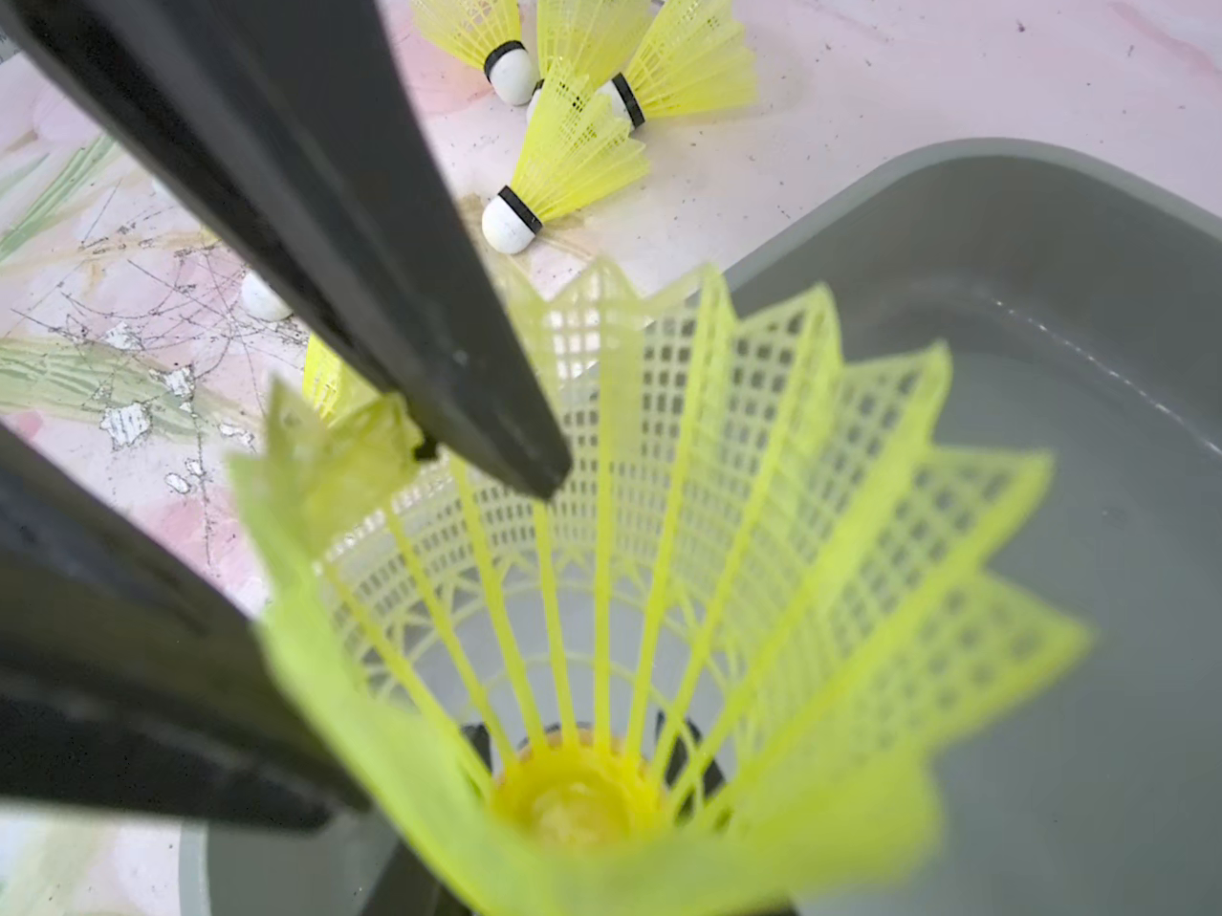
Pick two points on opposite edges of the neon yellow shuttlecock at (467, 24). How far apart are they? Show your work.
Physical size ≈ 5.3 cm
Endpoints: (425, 35), (518, 11)
Size in pixels = sqrt((518 - 425)^2 + (35 - 11)^2) = 96 px
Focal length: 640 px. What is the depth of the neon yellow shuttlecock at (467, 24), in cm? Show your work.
Depth = focal length * physical size / size in pixels = 640 * 5.3 / 96 = 35.3 cm
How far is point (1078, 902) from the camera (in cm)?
18.2
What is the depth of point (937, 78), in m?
0.319
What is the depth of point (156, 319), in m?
0.337
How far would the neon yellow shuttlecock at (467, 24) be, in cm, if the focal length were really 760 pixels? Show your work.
Depth = focal length * physical size / size in pixels = 760 * 5.3 / 96 = 42.0 cm
